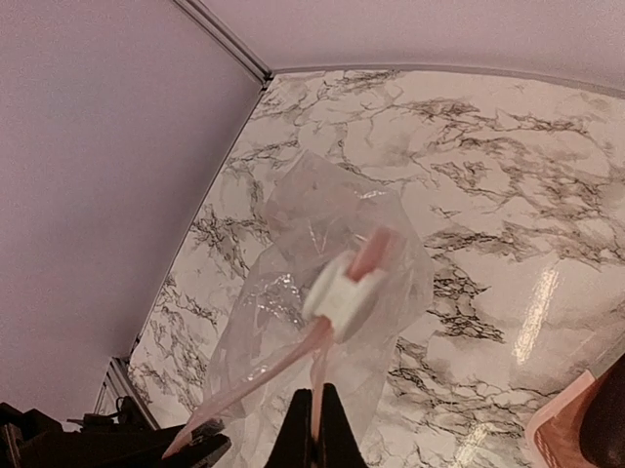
- more distant of pixel (488, 137) / pixel (468, 419): pixel (488, 137)
- further back: pixel (121, 206) or pixel (494, 36): pixel (121, 206)
- pixel (381, 210) distance from lens (centimetres): 40.1
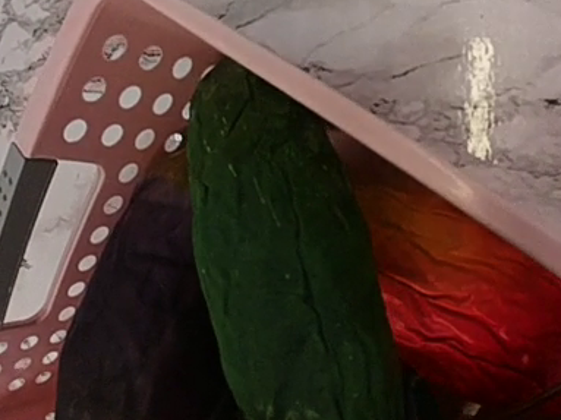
- more distant of pixel (91, 211) / pixel (293, 283): pixel (91, 211)
- further back: pixel (308, 54) or pixel (6, 204): pixel (308, 54)
- pixel (139, 199) distance from lens (centimetres): 17.3
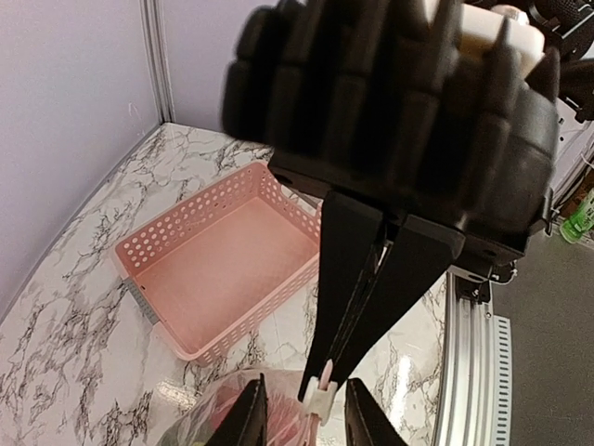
- further back: pixel (539, 248) or pixel (54, 234): pixel (539, 248)
- pixel (129, 302) distance from lens (centimetres): 42.4
